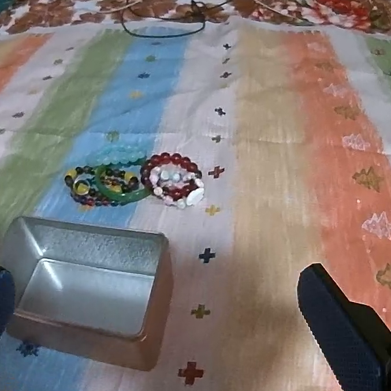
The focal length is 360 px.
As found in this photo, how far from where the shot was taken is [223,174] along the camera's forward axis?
0.406m

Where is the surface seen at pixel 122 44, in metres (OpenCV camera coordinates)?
(-0.146, -0.306, 0.665)

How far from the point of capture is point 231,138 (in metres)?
0.448

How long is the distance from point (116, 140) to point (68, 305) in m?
0.237

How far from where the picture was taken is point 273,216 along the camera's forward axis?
363 mm

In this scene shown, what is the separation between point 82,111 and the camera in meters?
0.510

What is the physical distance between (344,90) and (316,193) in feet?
0.819

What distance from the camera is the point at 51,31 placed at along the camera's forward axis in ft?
2.481

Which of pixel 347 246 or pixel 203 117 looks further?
pixel 203 117

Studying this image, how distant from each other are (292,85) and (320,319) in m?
0.504

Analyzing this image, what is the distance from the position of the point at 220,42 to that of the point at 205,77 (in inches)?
5.37

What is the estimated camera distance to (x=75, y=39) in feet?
2.303

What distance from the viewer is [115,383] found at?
0.246 meters

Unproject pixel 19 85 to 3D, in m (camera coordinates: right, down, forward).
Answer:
(-0.326, -0.203, 0.582)

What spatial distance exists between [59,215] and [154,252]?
0.485 feet

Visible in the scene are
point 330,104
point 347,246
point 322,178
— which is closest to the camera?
point 347,246

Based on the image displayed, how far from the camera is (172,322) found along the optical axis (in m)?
0.288

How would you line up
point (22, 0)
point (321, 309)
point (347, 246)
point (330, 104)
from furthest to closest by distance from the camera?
point (22, 0) > point (330, 104) > point (347, 246) > point (321, 309)

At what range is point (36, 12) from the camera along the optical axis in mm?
831

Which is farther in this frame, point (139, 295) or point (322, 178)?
point (322, 178)

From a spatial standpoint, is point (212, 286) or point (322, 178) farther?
point (322, 178)

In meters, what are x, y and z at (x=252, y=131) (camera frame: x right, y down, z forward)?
(0.074, -0.082, 0.455)

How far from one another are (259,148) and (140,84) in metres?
0.242
